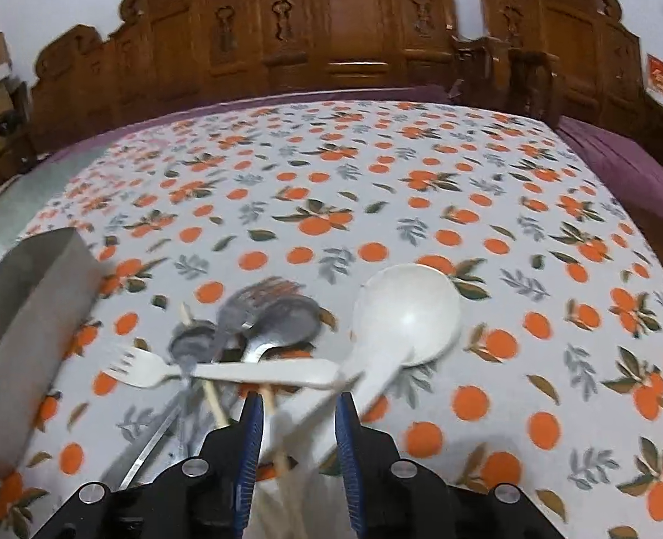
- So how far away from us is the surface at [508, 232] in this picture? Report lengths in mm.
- Around 259mm
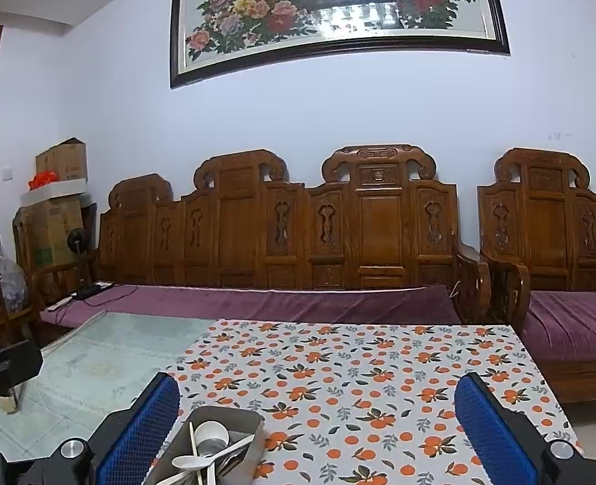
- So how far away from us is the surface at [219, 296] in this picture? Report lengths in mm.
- Around 1555mm
